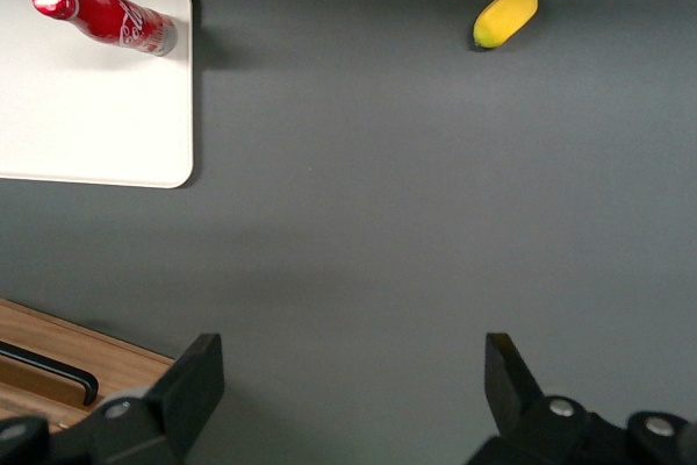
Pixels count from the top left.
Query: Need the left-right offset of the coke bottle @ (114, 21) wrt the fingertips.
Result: left by 25.8 cm
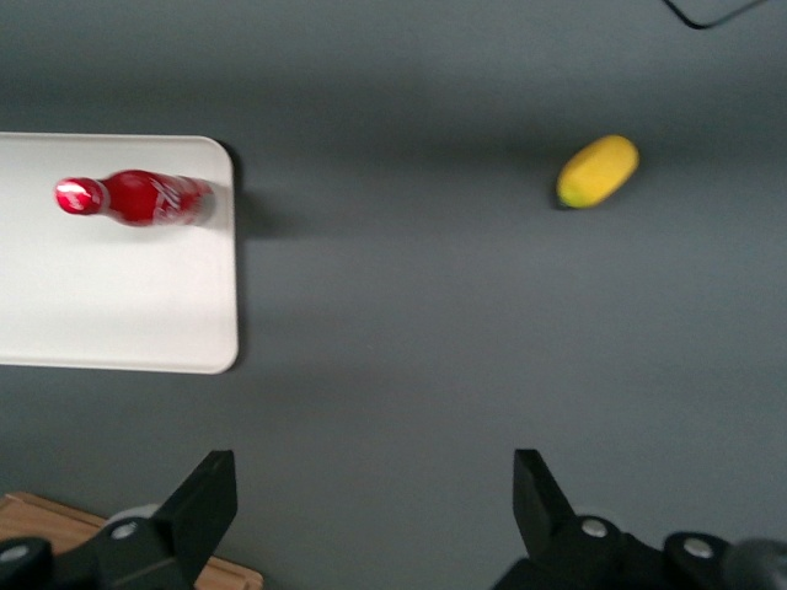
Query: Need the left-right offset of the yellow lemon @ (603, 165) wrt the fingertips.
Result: right by 20.6 cm
